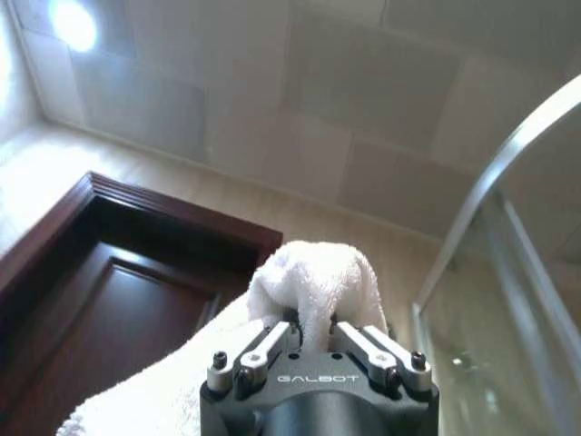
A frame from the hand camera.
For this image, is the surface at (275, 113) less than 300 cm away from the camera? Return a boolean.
True

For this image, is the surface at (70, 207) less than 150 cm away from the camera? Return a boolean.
True

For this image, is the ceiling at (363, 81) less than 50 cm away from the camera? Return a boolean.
False

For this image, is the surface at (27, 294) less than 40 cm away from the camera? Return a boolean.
False

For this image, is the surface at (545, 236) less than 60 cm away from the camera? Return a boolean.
False

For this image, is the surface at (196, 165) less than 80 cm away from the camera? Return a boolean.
False

